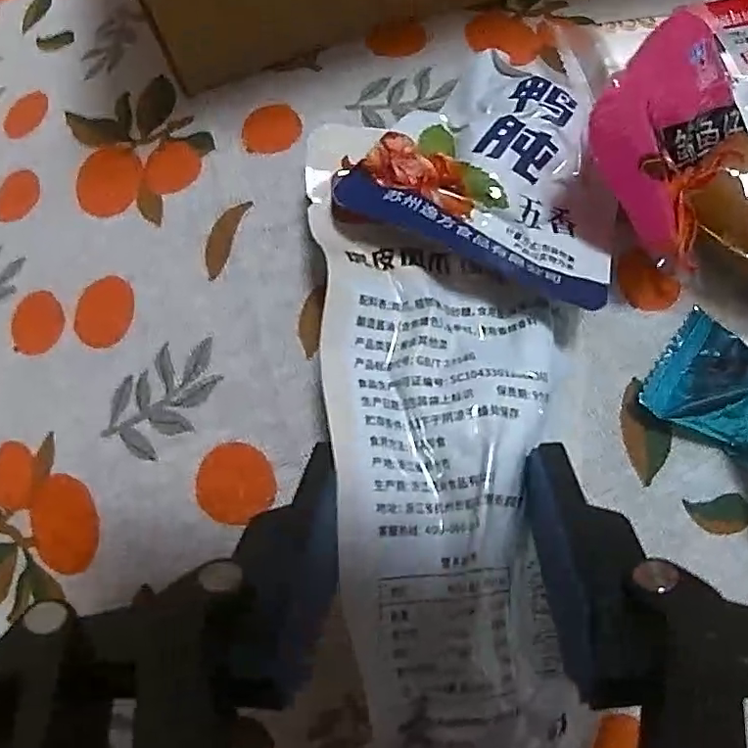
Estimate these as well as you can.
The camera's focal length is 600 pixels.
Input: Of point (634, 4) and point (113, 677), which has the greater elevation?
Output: point (113, 677)
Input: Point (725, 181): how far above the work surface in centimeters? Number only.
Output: 2.9
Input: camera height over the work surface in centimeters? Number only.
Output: 14.8
